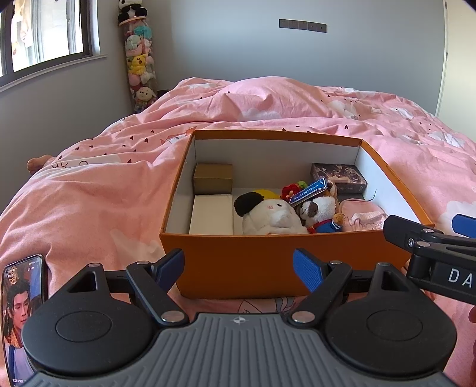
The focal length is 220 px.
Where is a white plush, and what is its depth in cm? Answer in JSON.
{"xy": [271, 216], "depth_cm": 24.9}
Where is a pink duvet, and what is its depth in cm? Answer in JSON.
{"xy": [96, 202], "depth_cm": 25.5}
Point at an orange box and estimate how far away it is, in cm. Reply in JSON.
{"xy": [237, 266], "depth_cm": 19.4}
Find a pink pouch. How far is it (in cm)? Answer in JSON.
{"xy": [364, 215], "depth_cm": 26.5}
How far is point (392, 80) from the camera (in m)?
1.584
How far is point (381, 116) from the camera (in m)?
0.785
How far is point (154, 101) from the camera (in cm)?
185.9
